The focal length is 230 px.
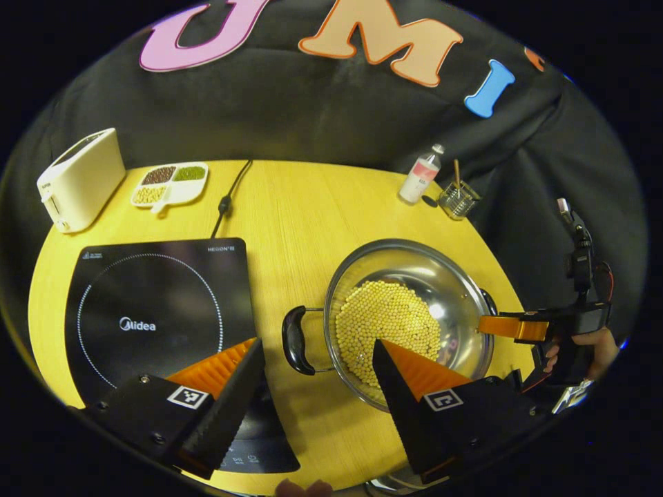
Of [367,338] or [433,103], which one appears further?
[433,103]

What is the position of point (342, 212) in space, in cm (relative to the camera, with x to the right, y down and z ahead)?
(2.3, -8.1, 43.9)

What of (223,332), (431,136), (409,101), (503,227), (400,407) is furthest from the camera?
(503,227)

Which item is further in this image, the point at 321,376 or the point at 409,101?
the point at 409,101

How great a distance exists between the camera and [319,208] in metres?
0.428

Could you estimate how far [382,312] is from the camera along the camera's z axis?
0.932ft

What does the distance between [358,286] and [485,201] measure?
31.56 inches

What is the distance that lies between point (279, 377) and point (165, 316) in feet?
0.479

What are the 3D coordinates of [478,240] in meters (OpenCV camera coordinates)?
(0.433, -0.029, 0.548)

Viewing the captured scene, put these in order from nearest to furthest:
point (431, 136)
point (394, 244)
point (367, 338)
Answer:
1. point (367, 338)
2. point (394, 244)
3. point (431, 136)

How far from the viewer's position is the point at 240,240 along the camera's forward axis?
264mm

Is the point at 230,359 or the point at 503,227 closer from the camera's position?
the point at 230,359

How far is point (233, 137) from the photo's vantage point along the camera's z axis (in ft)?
1.338

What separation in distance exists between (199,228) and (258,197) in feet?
0.445

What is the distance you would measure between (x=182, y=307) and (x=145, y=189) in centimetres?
33.0

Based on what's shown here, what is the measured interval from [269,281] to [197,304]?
0.115 meters

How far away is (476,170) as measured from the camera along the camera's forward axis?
66.2 centimetres

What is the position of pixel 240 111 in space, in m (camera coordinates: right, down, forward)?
(-0.188, -0.335, 0.356)

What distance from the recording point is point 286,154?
0.497 m

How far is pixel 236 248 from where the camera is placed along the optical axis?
0.836ft

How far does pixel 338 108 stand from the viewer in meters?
0.405

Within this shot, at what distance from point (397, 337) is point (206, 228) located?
0.344 metres

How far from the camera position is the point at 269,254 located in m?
0.323
